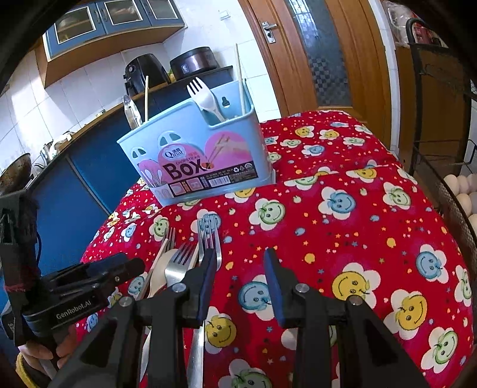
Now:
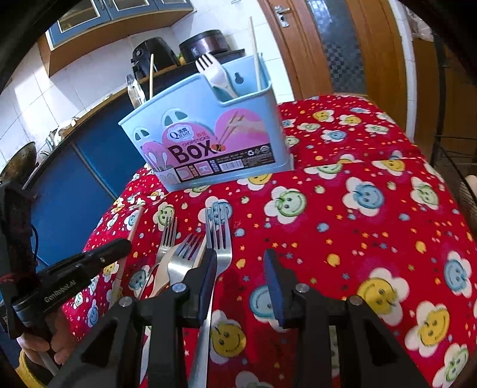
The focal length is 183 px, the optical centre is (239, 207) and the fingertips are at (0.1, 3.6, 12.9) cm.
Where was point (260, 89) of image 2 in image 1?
[244, 113]
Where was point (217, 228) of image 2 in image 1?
[208, 237]
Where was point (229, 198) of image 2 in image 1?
[218, 210]
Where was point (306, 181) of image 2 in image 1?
[286, 192]
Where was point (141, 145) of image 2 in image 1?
[137, 163]
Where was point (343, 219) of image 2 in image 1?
[318, 224]
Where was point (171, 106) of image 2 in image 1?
[166, 129]
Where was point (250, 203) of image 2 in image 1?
[237, 214]
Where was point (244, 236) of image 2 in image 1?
[231, 242]
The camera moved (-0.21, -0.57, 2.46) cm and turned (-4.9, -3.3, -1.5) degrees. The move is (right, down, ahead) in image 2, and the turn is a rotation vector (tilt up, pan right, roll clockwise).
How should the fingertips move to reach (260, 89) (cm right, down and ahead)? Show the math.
Same point in image 1: (244, 113)
Lens distortion: too large to triangulate
Depth ≈ 16.9 cm
Right of the camera ≈ 2.3 cm
Down from the camera ≈ -12.8 cm
Offset = (right, down, depth) - fingertips = (2.3, -12.8, 16.9) - (0.1, 3.6, 12.9) = (2.2, -16.4, 4.0) cm
Is that point where the fingertips would close? no
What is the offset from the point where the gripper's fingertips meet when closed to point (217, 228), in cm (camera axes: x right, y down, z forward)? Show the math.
Same point in image 1: (208, 237)
Lens distortion: small
Without the rotation = (208, 237) rotated by (4.9, 3.3, 1.5) degrees = (218, 220)
Parallax in y = 220 - 228 = -8 px, too small to triangulate
Depth ≈ 17.9 cm
Right of the camera = (x - centre x) * depth / focal length = (217 - 239) * 17.9 / 183 = -2.2 cm
Down from the camera = (y - centre y) * depth / focal length = (228 - 207) * 17.9 / 183 = 2.1 cm
Offset = (right, down, depth) - fingertips = (-2.2, 2.1, 17.9) - (0.1, 3.6, 12.9) = (-2.3, -1.5, 5.0) cm
Is that point where the fingertips would close? no
